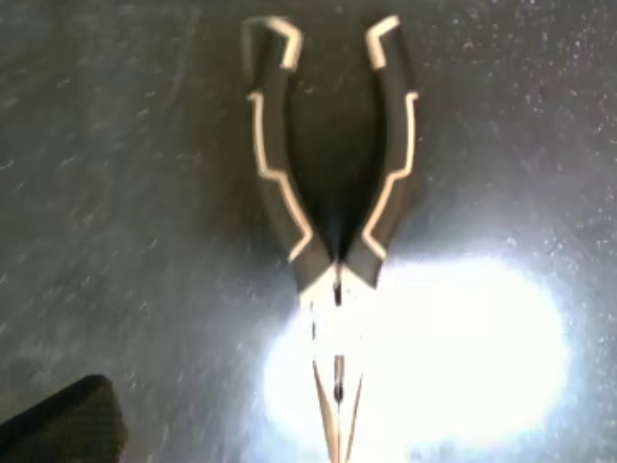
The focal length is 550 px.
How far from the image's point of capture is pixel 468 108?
0.630 feet

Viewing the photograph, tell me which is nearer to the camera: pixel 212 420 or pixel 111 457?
pixel 111 457

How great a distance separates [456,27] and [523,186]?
0.206 ft

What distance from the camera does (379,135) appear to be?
19.3cm

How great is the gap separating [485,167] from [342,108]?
57 mm

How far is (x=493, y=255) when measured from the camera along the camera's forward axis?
7.85 inches

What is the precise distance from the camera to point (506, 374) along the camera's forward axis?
206 mm

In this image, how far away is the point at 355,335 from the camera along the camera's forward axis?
0.195 m

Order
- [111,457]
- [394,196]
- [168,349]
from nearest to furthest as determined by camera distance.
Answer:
[111,457] < [394,196] < [168,349]

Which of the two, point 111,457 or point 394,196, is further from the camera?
point 394,196

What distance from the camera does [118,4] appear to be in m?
0.190

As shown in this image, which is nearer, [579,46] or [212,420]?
[579,46]

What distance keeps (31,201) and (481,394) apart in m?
0.180

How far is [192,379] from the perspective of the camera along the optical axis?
0.210 m

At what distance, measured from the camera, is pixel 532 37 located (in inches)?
7.37

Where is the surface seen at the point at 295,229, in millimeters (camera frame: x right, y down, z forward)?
(-4, -1, 184)

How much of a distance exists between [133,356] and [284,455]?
0.068 m

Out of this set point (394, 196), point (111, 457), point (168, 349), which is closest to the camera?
point (111, 457)

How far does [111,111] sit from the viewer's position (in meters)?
0.196

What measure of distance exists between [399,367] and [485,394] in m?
0.036

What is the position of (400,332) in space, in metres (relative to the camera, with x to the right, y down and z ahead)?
(0.035, 0.038, 0.205)

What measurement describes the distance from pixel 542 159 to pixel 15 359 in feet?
0.673

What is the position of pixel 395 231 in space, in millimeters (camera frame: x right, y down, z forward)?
(31, 0, 188)
